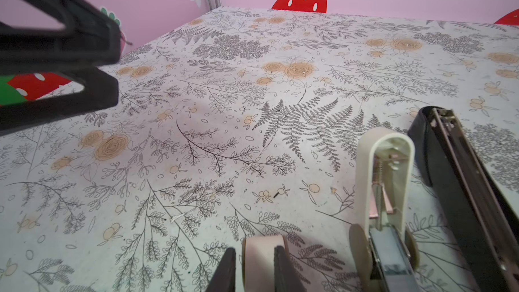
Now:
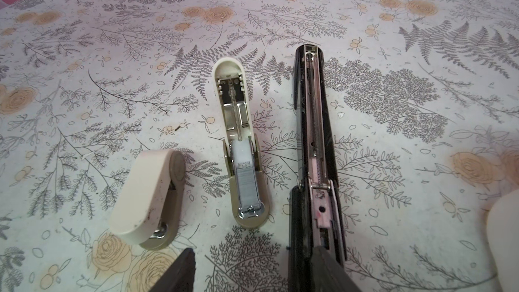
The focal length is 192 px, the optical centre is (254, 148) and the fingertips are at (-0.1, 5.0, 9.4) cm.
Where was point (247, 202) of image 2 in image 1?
out of view
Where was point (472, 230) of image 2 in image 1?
out of view
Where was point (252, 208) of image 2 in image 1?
out of view
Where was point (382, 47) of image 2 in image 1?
out of view
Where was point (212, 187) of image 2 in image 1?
[336, 288]
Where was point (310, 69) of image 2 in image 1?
[452, 138]
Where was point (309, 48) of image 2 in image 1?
[438, 111]
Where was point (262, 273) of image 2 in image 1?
out of view
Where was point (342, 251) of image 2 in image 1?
out of view
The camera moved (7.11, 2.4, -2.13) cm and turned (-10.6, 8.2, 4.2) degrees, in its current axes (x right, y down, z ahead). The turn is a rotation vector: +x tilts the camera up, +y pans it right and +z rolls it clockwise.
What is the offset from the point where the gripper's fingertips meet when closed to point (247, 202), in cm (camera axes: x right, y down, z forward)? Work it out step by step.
Same point in image 1: out of view, so can't triangulate
Estimated depth ≈ 13.3 cm
Right of the camera ≈ -0.5 cm
Down from the camera ≈ 3.5 cm
From the fingertips = (right, down, depth) − fingertips = (-0.5, 3.5, 13.3) − (-0.1, 5.0, 9.4) = (-0.4, -1.5, 3.9) cm
Would closing now pinch that exact spot? no
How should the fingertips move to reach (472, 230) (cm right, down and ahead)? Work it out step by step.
Same point in image 1: out of view, so can't triangulate
Estimated depth ≈ 13.2 cm
Right of the camera ≈ 15.1 cm
Down from the camera ≈ 5.3 cm
From the fingertips = (right, down, depth) − fingertips = (15.1, 5.3, 13.2) − (-0.1, 5.0, 9.4) = (15.2, 0.3, 3.8) cm
Would closing now pinch that exact spot? no
